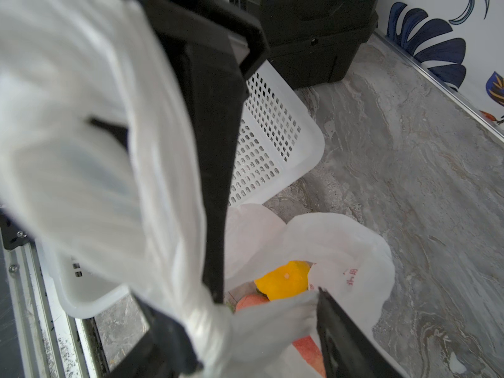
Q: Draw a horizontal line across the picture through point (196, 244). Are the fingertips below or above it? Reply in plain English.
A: In the picture, the fingertips are below point (196, 244).
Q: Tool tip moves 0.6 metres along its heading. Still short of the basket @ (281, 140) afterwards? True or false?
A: False
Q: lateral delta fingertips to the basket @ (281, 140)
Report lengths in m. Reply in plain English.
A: The side-to-side move that centers the gripper on the basket @ (281, 140) is 0.040 metres right.
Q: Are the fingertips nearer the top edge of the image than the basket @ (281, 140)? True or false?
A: False.
